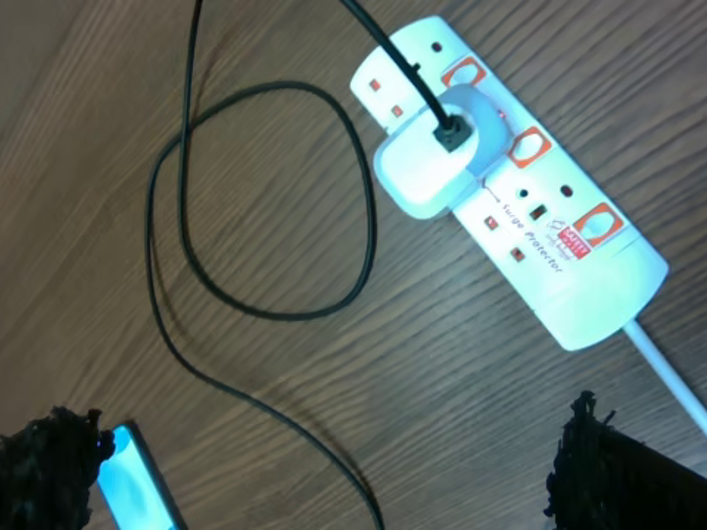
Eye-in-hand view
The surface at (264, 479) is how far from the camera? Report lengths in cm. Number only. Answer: 37.4
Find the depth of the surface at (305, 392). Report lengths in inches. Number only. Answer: 13.9
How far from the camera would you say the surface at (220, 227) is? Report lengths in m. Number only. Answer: 0.373
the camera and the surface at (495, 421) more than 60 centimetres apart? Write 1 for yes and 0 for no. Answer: 0
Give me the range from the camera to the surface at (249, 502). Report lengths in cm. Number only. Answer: 38.2
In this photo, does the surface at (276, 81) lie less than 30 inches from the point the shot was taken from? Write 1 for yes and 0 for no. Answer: 1
